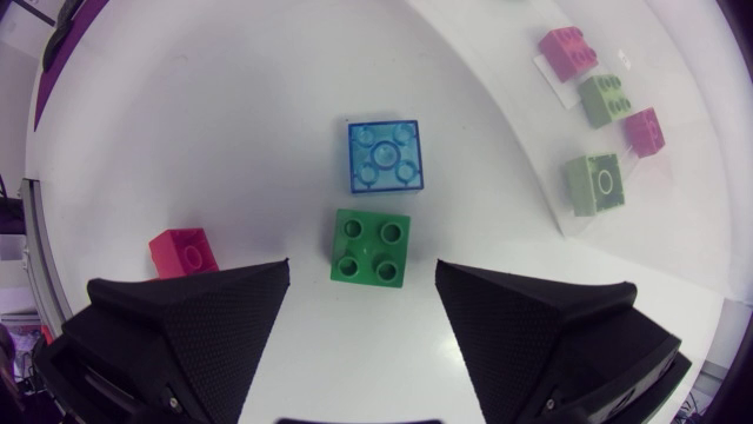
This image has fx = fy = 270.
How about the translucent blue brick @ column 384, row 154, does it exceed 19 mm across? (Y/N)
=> Y
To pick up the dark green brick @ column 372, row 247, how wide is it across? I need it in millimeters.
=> About 31 mm, judging by the image.
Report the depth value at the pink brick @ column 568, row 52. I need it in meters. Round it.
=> Estimated at 0.11 m.
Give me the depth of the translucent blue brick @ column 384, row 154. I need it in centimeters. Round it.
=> Looks like 11 cm.
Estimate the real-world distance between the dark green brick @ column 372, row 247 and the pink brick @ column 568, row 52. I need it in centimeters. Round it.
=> About 17 cm.
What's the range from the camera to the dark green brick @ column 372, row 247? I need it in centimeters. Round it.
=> I'd estimate 11 cm.
